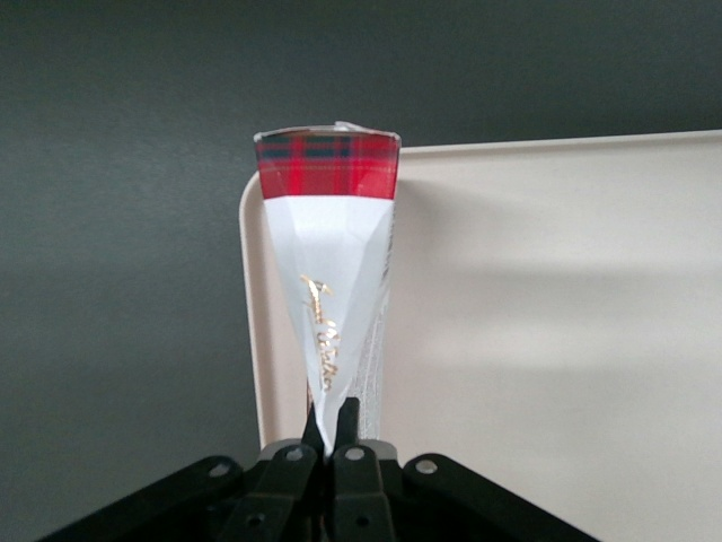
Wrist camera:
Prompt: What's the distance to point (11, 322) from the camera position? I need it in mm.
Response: 269 mm

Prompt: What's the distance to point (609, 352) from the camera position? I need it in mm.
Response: 259 mm

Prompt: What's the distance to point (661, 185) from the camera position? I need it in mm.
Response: 246 mm

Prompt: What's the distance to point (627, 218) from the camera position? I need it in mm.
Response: 249 mm

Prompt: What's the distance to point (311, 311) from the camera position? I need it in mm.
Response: 137 mm

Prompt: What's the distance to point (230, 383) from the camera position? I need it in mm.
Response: 270 mm

